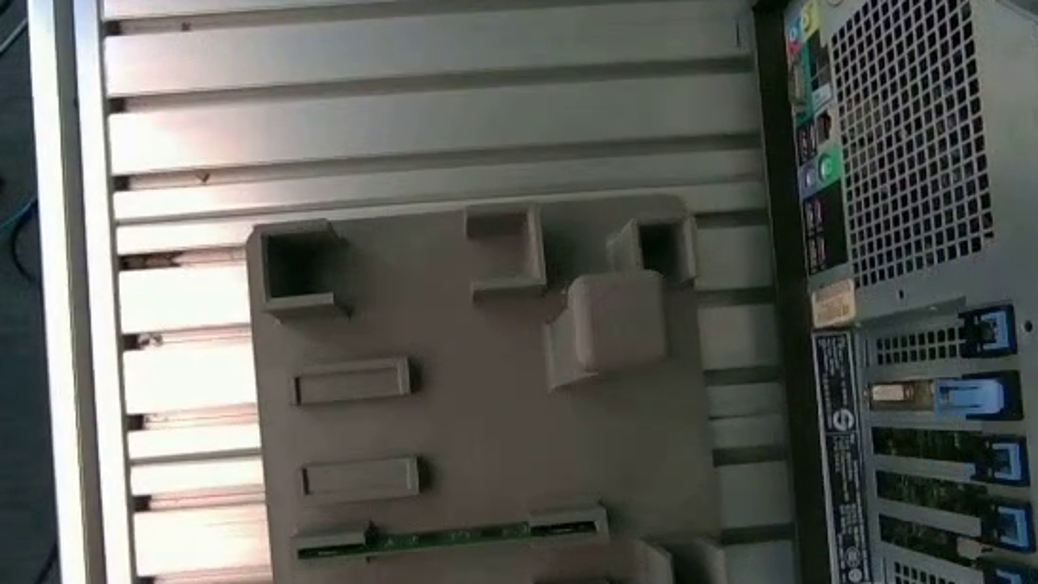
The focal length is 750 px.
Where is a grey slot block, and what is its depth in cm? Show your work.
Pixel: (357, 380)
Endpoints: (293, 386), (410, 376)
Size in pixels = √((410 − 293)² + (386 − 376)²) = 117 px
Actual size ≈ 5.5 cm
Distance = focal length × actual size ÷ size in pixels = 750 × 5.5 ÷ 117 = 35.3 cm
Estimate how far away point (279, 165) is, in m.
0.375
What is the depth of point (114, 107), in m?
0.376
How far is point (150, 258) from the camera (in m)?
0.377
